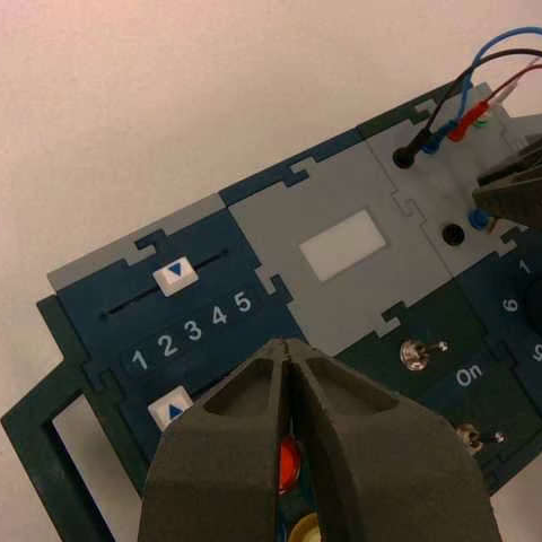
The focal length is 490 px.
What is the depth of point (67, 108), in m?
0.353
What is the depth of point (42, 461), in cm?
21.9
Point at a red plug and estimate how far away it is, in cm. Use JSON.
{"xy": [479, 110], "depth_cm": 28.8}
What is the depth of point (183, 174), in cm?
36.1
